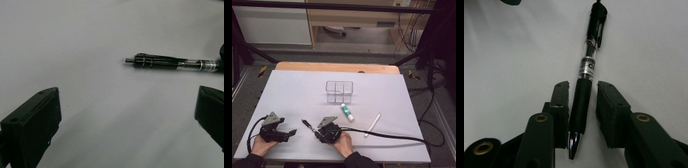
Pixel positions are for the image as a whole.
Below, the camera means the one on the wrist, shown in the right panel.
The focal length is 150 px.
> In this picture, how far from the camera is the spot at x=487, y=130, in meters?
~0.109 m
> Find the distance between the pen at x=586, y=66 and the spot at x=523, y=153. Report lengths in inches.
~3.2 in
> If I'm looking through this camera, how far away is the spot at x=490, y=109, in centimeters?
~11.6 cm
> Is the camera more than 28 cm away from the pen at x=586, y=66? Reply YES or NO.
NO
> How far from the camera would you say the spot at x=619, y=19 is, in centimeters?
~15.1 cm
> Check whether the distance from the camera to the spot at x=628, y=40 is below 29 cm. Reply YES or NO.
YES
